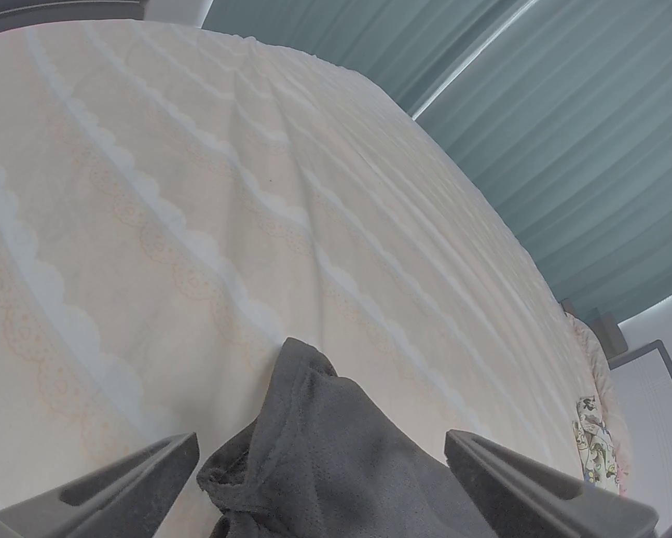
the spot at (392,298) depth: 0.224 m
the spot at (208,245) depth: 0.146 m
the spot at (292,332) camera distance: 0.147 m
the spot at (282,388) depth (from camera): 0.101 m
